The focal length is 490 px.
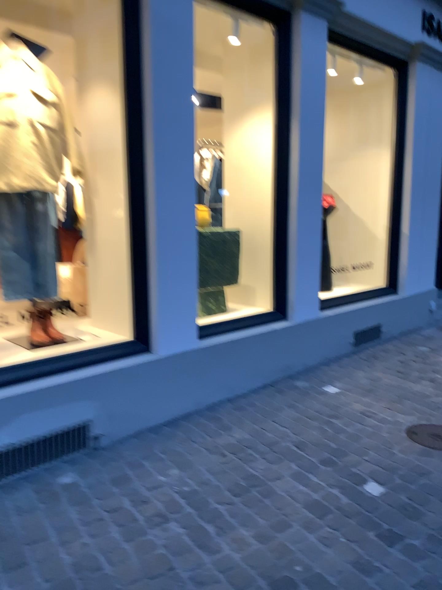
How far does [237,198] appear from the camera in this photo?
13.2ft

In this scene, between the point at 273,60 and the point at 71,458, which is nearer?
the point at 71,458

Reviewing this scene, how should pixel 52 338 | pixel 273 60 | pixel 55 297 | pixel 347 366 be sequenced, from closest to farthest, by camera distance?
pixel 52 338
pixel 55 297
pixel 273 60
pixel 347 366

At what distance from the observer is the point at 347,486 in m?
2.24

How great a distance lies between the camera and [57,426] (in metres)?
2.38

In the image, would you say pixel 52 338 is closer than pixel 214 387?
Yes

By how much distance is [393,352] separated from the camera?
13.8 feet

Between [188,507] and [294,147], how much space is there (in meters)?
2.50

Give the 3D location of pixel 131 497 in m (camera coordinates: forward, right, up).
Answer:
(2.15, -0.39, -0.92)

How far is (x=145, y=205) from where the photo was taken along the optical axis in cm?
277

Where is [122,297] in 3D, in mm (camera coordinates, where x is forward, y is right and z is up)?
(3055, -613, -55)

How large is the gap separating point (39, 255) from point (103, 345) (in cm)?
68

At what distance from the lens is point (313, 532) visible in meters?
1.93

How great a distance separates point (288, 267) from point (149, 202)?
52.3 inches

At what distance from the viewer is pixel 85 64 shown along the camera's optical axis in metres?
3.05

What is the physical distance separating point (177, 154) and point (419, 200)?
2.98 meters

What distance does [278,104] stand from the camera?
3.59 m

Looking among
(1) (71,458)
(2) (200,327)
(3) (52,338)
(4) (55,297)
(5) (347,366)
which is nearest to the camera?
(1) (71,458)

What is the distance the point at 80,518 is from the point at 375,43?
4.07 metres

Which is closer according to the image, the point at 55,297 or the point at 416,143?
the point at 55,297

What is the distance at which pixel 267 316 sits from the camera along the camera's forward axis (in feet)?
12.1

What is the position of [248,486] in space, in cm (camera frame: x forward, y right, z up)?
(225, 13, -91)

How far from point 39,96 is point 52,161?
36 centimetres
